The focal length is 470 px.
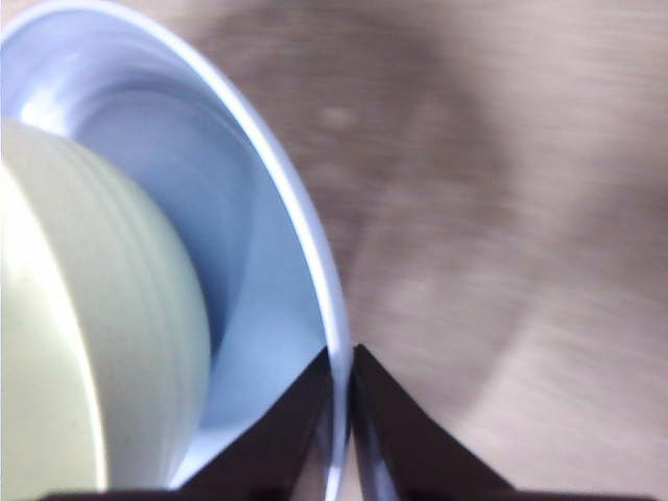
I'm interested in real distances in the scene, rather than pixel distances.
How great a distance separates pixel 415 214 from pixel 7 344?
0.154m

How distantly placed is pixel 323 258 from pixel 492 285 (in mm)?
70

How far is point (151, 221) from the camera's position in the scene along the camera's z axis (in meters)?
0.126

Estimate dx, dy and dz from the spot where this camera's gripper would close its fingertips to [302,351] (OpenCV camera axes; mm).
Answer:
(-12, -1, 7)

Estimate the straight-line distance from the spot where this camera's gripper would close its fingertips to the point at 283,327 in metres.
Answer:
0.022

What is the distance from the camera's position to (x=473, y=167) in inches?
5.89

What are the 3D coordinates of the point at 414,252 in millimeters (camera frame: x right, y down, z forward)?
(25, 1, 161)

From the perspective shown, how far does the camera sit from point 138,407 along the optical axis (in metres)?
0.098

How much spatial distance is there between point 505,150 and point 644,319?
0.062m

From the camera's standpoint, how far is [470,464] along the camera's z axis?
0.233 ft

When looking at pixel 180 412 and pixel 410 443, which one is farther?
pixel 180 412

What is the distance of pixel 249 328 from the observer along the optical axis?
0.460 ft

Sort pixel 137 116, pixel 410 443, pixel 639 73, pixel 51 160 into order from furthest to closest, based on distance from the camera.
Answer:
1. pixel 137 116
2. pixel 639 73
3. pixel 51 160
4. pixel 410 443

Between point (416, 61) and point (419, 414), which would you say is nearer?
point (419, 414)

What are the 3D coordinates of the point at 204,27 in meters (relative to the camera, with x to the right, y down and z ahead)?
(-0.058, -0.093, 0.198)

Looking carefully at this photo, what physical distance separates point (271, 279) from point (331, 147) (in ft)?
0.204

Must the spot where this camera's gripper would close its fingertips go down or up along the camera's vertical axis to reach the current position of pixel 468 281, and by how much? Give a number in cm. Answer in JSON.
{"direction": "up", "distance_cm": 1.9}

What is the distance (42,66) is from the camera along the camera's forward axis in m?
0.151

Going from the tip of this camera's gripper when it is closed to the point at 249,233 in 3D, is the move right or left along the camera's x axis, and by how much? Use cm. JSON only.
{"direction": "left", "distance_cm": 2.8}

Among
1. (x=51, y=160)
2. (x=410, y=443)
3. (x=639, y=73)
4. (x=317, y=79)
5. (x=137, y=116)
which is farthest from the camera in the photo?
(x=317, y=79)

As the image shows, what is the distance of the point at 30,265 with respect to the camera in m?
0.177

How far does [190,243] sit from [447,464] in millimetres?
111

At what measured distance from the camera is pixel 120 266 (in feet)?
0.334

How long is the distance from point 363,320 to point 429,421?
0.088 meters

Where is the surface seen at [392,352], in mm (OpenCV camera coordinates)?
(18, 37, 167)

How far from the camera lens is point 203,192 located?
148 millimetres

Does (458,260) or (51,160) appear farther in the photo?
(458,260)
